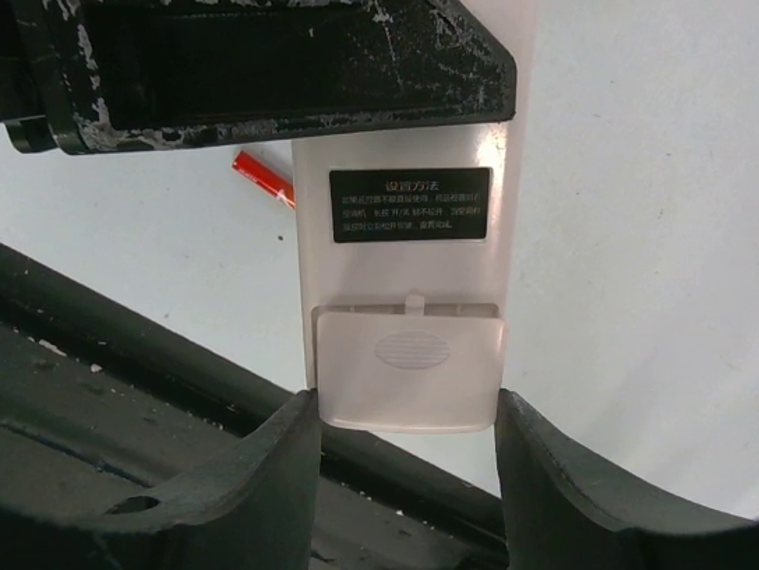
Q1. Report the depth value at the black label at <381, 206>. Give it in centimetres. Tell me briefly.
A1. The black label at <381, 206> has a depth from the camera of 12.9 cm.

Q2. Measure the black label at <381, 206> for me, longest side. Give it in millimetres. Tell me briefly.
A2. Along its longest axis, the black label at <381, 206> measures 37 mm.

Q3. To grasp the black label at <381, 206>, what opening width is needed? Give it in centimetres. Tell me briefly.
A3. The span of the black label at <381, 206> from edge to edge is 1.6 cm.

